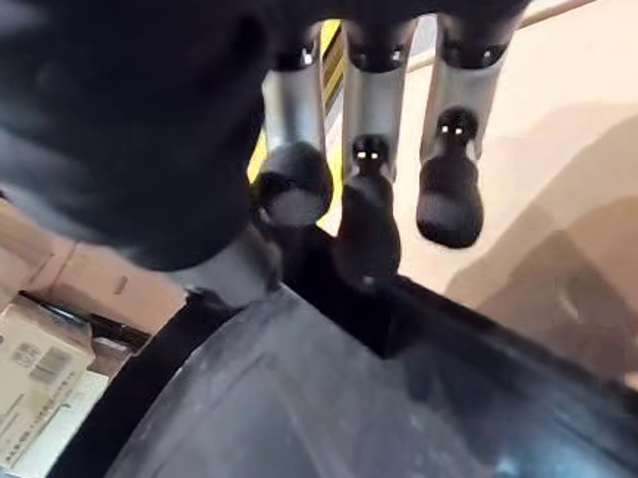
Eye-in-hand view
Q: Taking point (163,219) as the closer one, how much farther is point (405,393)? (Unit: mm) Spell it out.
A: forty-nine millimetres
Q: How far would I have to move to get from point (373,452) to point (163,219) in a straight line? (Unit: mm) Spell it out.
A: eighty-eight millimetres
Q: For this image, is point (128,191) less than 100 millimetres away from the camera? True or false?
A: true
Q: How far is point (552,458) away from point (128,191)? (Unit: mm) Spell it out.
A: one hundred millimetres
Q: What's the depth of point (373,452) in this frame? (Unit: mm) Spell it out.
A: one hundred twenty-seven millimetres
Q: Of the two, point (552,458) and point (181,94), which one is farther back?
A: point (552,458)
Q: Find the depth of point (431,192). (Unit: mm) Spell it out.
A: one hundred nineteen millimetres
